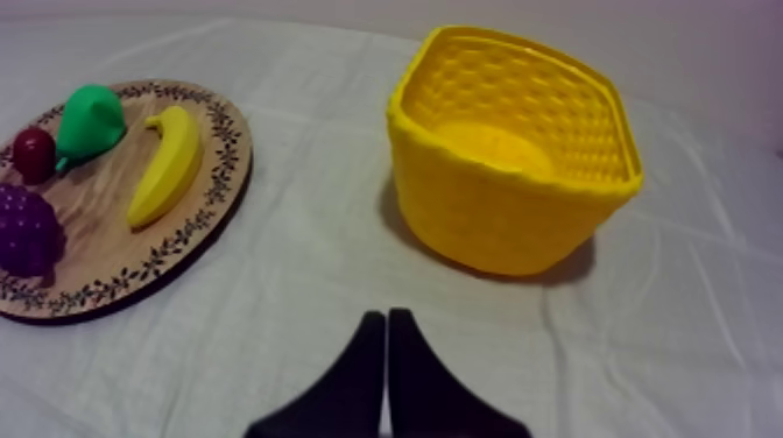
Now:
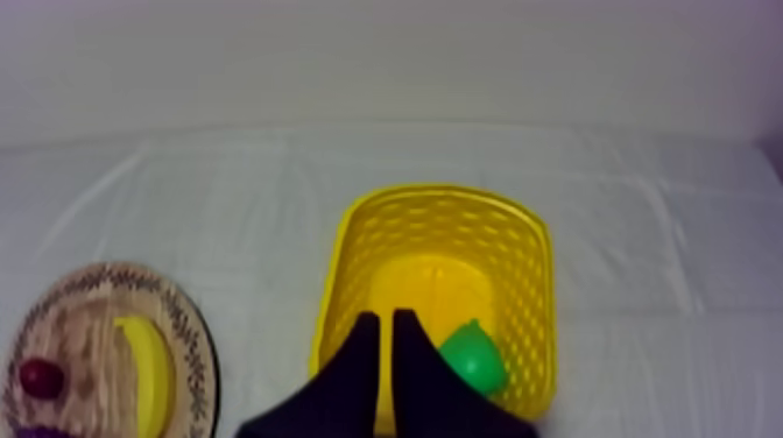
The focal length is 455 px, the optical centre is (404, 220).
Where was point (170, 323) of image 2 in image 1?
[211, 125]
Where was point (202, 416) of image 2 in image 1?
[218, 201]
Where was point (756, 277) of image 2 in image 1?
out of view
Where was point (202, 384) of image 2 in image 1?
[229, 174]
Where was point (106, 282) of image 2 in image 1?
[149, 93]
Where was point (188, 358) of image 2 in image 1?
[221, 152]
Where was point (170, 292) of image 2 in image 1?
[219, 104]
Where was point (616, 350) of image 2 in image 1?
[669, 246]
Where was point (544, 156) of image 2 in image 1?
hidden
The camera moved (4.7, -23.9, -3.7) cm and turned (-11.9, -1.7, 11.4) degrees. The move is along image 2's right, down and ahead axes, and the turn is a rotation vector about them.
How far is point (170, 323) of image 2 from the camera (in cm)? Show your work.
Match in image 1: (211, 125)
Lens distortion: too large to triangulate
Depth by eye ≈ 41.6 cm
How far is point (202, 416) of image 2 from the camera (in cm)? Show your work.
Match in image 1: (218, 201)
Lens distortion: too large to triangulate
Depth by eye ≈ 36.6 cm
